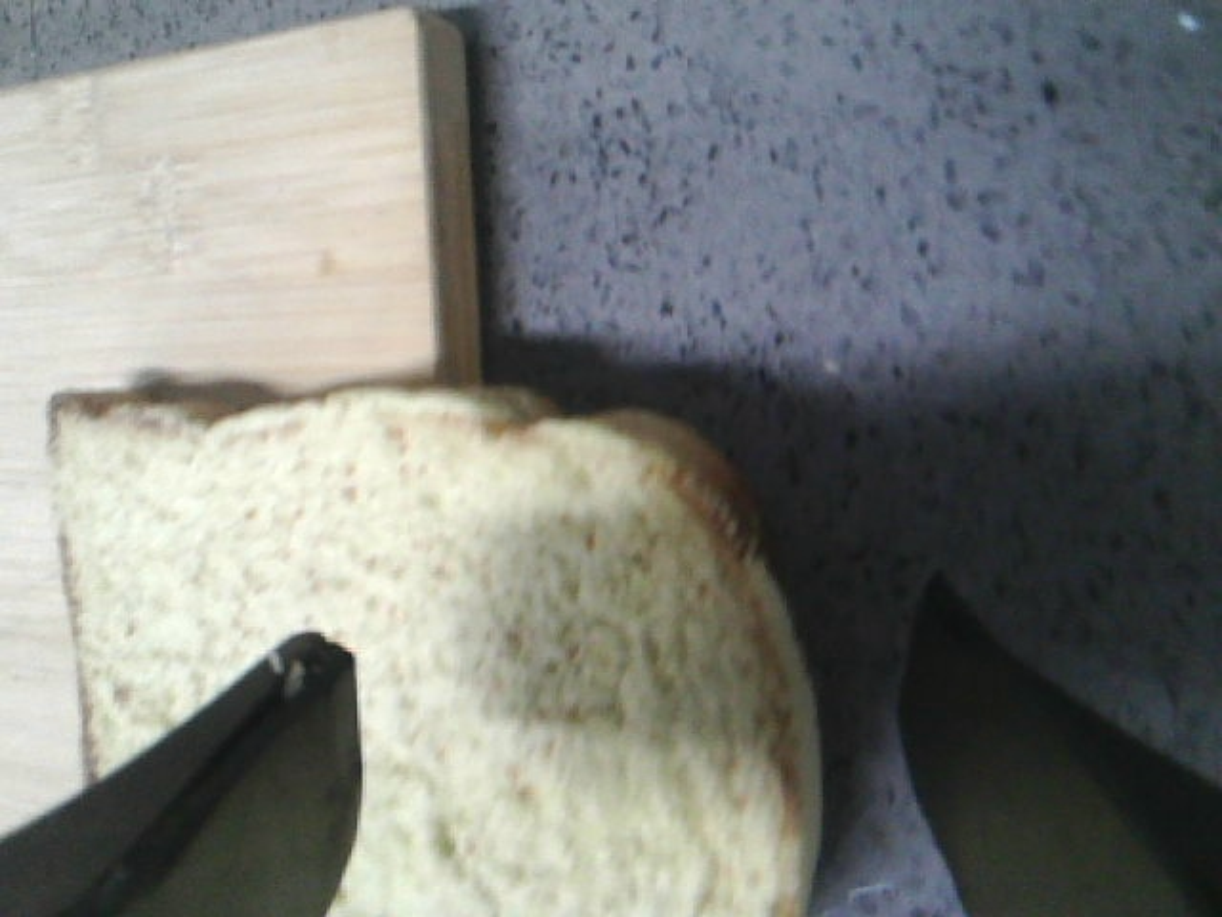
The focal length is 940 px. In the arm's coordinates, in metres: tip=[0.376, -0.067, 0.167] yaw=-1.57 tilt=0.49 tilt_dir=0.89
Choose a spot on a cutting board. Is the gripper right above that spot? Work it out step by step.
Cutting board: at (239, 211)
Going straight down, the gripper lands at: (691, 642)
Error right in the image: about -0.095 m
Error up in the image: about 0.074 m
Image right, in the arm's axes = (cos(yaw), sin(yaw)) = (cos(-1.57), sin(-1.57)) = (0.001, -1.000)
Image up, in the arm's axes = (-sin(yaw), cos(yaw)) = (1.000, 0.001)
Move = error right * image right + error up * image up = -0.095 * (0.001, -1.000) + 0.074 * (1.000, 0.001) = (0.074, 0.095) m
Goal = tip + move = (0.376, -0.067) + (0.074, 0.095) = (0.450, 0.028) m
Distance to move = sqrt(0.074^2 + 0.095^2) = 0.120 m
Lined up (within 0.02 m)? 0.120 >= 0.02, so no
